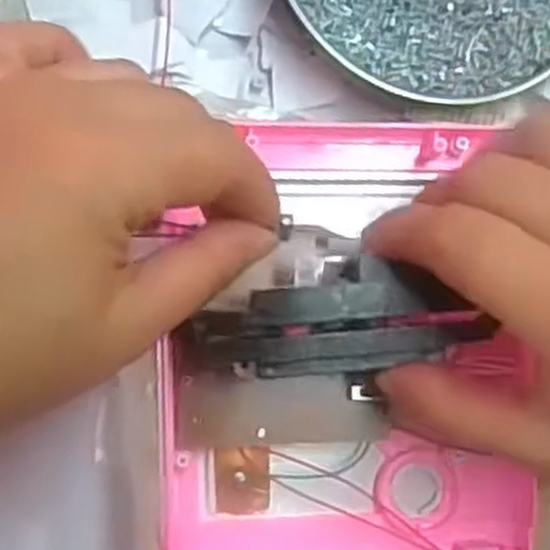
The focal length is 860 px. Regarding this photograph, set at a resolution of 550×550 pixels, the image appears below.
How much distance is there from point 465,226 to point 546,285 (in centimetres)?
2.9

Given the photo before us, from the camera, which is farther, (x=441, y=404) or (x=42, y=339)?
(x=441, y=404)

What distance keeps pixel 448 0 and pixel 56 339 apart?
0.221m

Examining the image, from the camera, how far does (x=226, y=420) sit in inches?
11.83

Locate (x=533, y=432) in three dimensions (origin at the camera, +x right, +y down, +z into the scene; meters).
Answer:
(0.072, 0.044, 0.236)

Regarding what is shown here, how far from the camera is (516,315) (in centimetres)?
21.4

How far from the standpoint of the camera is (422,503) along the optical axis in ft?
1.037

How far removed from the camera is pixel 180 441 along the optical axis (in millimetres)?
297

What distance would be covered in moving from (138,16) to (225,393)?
0.153 meters

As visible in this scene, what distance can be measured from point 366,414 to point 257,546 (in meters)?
0.062

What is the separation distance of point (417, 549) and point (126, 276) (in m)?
0.157

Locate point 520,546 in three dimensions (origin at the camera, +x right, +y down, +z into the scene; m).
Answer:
(0.090, 0.099, 0.306)

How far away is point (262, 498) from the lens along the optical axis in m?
0.307

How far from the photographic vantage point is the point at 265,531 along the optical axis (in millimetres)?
308

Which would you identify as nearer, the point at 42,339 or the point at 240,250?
the point at 42,339

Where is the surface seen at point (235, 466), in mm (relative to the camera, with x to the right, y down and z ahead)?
(-14, 69, 304)

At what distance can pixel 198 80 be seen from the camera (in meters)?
0.345

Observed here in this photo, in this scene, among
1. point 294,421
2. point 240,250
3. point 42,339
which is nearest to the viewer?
point 42,339

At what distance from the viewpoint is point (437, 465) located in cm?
31.7

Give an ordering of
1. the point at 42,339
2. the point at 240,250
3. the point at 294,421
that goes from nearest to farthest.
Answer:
the point at 42,339
the point at 240,250
the point at 294,421

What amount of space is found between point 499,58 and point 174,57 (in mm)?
127

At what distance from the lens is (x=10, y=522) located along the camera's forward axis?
0.328m
